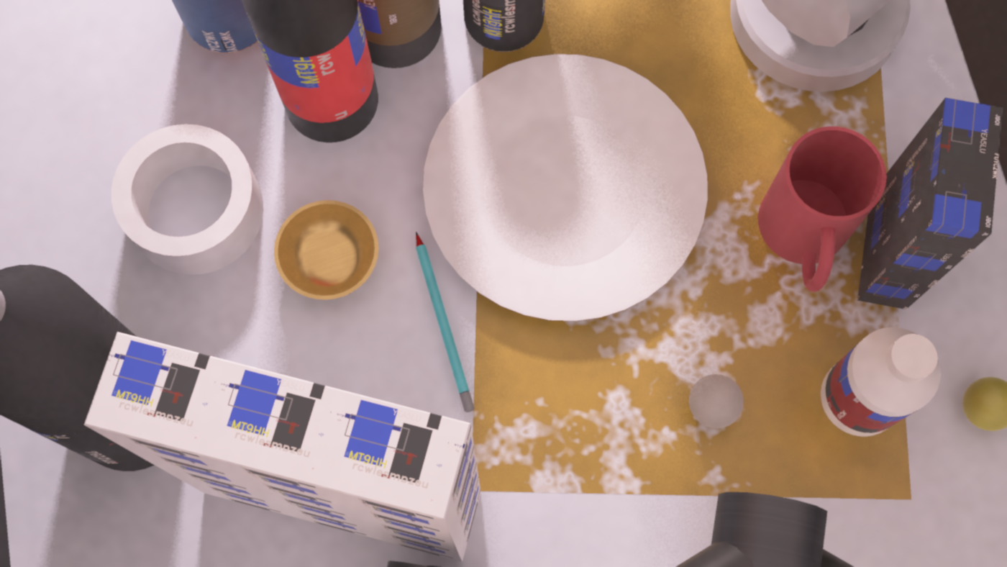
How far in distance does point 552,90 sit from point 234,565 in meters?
0.440

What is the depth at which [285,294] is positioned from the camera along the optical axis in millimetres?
989

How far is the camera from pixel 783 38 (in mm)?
1011

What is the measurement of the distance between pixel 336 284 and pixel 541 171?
0.604 ft

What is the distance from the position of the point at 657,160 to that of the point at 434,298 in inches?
8.16

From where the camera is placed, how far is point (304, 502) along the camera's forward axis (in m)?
0.788

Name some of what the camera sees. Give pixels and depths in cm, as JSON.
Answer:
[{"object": "bottle", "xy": [881, 381], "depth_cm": 85.8}, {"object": "bowl", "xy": [326, 250], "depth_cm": 99.5}]

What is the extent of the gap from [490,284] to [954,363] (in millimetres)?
358

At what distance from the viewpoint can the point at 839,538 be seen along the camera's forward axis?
0.935m

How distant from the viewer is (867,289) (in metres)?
0.957

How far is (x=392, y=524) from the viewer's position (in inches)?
30.36

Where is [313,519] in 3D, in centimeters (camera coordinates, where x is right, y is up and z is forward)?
(-13.6, -16.9, 91.4)

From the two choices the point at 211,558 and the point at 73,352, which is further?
the point at 211,558

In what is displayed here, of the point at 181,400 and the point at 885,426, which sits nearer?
the point at 181,400

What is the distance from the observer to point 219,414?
67.7 cm

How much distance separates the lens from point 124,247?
100.0 centimetres

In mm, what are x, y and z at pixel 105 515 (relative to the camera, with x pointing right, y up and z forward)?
(-293, -171, 941)

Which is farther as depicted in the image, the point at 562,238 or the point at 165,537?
the point at 562,238
